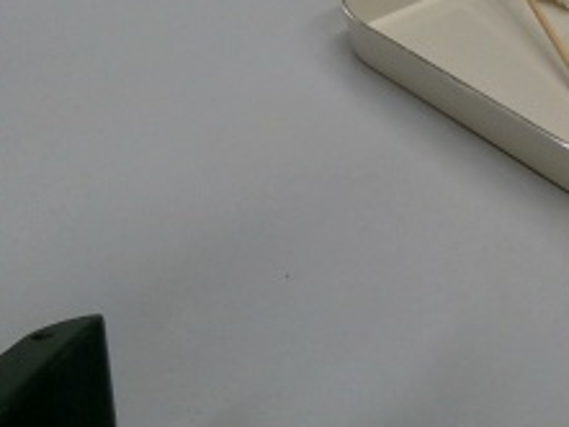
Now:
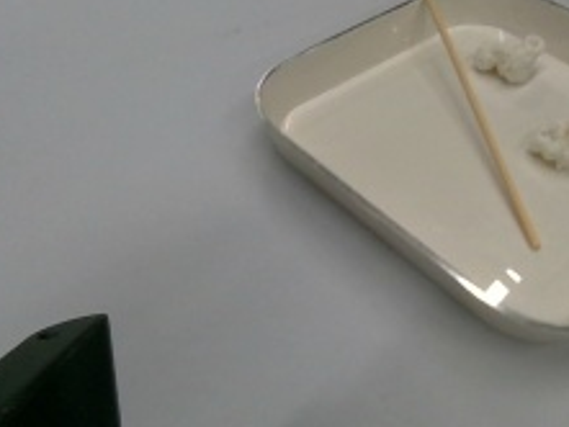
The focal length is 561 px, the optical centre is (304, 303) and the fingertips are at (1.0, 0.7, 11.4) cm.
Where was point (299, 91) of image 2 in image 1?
[381, 4]
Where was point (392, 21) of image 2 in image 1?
out of view
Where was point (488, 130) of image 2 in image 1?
[557, 41]
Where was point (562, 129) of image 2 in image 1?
out of view
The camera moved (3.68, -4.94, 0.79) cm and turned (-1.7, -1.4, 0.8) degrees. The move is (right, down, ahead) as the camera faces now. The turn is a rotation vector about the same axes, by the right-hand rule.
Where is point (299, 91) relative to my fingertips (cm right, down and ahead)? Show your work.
In image 1: (381, 4)
Lens distortion: small
Without the rotation = (381, 4) rotated by (1.7, 1.4, -0.8) degrees = (392, -20)
Disparity in y = -20 - 91 = -111 px
Pixels from centre = -20 - 303 = -323 px
Depth = (focal length * move down - pixels from centre * move ahead) / disparity = (561 * (-4.94) - (-323) * 0.79) / (-111) = (-2771.34 - (-255.17)) / (-111) = -2516.17 / (-111) = 22.7 cm
Right of the camera = (x - centre x) * depth / focal length = (299 - 304) * 22.7 / 561 = -0.2 cm
Down from the camera = (y - centre y) * depth / focal length = (91 - 303) * 22.7 / 561 = -8.6 cm
Offset = (right, down, depth) - fingertips = (-0.2, -8.6, 22.7) - (1.0, 0.7, 11.4) = (-1.2, -9.3, 11.3) cm
If I closed now, would that point be between the fingertips? no
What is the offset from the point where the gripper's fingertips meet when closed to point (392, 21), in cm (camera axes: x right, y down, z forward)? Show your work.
In image 1: out of view, so can't triangulate
Estimated depth ≈ 23.9 cm
Right of the camera = (x - centre x) * depth / focal length = (392 - 304) * 23.9 / 561 = 3.7 cm
Down from the camera = (y - centre y) * depth / focal length = (21 - 303) * 23.9 / 561 = -12.0 cm
Offset = (right, down, depth) - fingertips = (3.7, -12.0, 23.9) - (1.0, 0.7, 11.4) = (2.7, -12.7, 12.5) cm
If I closed now, would that point be between the fingertips? no
